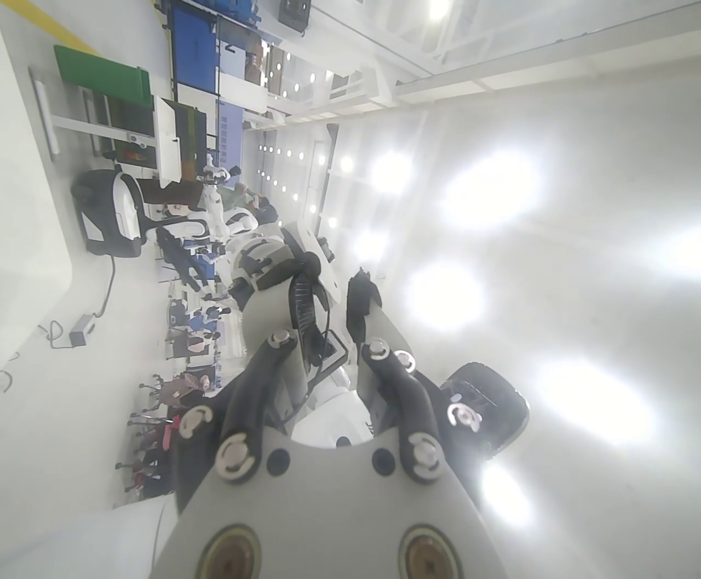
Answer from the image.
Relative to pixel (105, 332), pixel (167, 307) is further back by 3.4 metres.
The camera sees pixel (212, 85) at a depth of 6.0 metres.
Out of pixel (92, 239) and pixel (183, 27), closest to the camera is pixel (92, 239).
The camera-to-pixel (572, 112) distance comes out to 4.5 metres.
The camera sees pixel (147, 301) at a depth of 4.1 metres.
